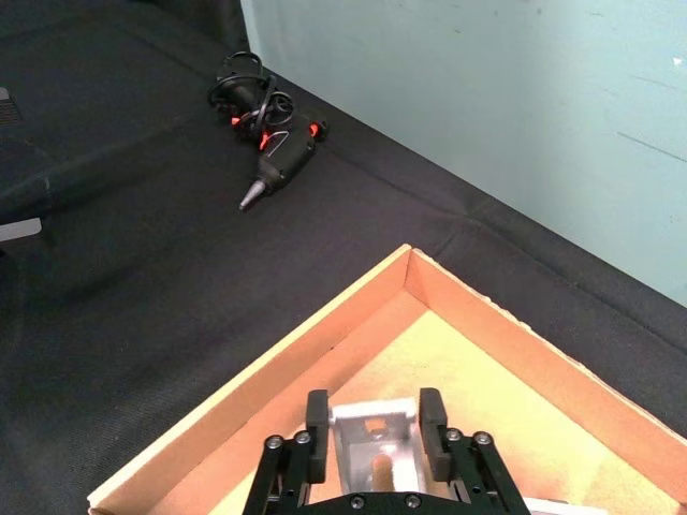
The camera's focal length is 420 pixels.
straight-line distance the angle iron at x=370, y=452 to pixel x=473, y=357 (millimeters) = 112
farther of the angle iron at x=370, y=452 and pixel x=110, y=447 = pixel x=110, y=447
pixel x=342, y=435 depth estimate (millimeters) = 168
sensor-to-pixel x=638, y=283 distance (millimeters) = 299
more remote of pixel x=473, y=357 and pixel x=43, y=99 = pixel x=43, y=99
